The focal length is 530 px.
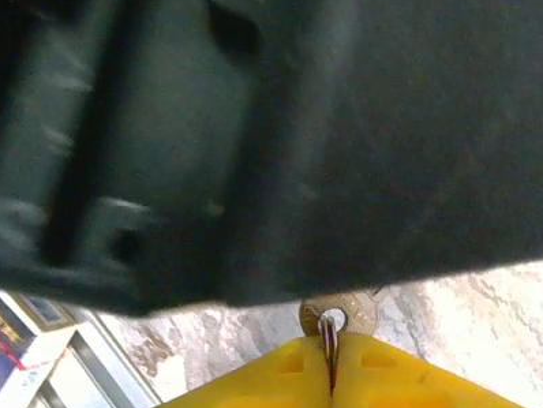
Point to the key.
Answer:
[339,315]

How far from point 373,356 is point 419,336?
0.107m

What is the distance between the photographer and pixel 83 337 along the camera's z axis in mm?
248

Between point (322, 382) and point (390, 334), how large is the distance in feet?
0.386

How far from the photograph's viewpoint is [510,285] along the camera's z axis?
168mm

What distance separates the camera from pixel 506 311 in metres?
0.169

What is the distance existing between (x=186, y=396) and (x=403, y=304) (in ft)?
0.406

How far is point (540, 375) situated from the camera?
165 millimetres

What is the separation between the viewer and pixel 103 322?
0.244 metres

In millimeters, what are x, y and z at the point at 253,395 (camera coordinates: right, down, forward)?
(-2, 26, 74)

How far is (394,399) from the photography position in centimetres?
7.3

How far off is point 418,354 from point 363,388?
0.118m

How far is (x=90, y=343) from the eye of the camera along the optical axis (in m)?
0.247

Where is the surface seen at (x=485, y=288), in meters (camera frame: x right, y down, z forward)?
(0.070, 0.028, 0.172)

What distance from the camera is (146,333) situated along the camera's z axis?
233 mm
